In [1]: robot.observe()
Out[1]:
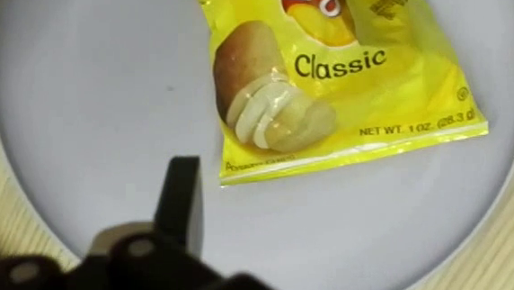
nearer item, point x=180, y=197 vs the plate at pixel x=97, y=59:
Point x=180, y=197
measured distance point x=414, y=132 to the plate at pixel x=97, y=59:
16 cm
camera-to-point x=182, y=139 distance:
34 cm
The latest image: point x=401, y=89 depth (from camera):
29 cm
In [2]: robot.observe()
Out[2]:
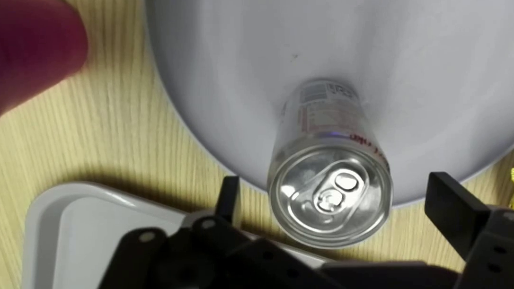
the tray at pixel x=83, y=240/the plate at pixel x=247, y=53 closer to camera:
The plate
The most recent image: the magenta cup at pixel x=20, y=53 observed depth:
17 cm
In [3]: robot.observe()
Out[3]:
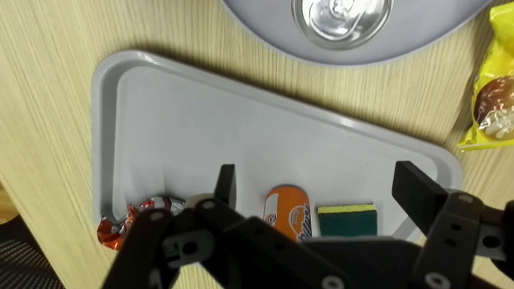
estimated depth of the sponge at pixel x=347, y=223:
37 cm
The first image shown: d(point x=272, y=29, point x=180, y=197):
16 cm
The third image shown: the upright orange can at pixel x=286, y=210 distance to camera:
33 cm
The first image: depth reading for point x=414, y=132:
31 cm
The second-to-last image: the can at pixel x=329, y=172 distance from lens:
14 cm
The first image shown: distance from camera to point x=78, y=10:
32 cm
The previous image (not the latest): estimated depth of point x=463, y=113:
23 cm
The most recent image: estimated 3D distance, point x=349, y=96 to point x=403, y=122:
6 cm
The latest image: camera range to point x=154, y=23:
28 cm
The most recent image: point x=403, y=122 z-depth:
30 cm
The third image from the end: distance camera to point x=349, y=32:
28 cm
